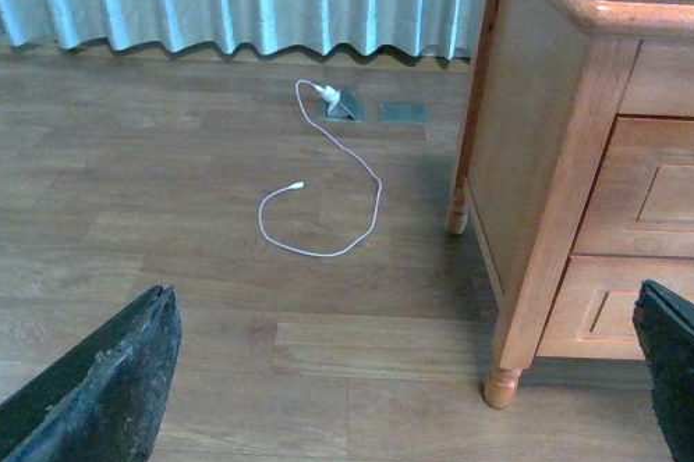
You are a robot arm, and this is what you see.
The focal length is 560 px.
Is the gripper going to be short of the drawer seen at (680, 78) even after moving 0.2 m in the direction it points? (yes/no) Yes.
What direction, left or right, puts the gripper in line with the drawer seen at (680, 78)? Right.
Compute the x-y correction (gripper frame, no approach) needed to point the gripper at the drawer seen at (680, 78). 0.257 m to the right, 0.067 m down.
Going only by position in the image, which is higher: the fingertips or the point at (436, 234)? The point at (436, 234).
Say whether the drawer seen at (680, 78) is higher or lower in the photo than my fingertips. Higher.
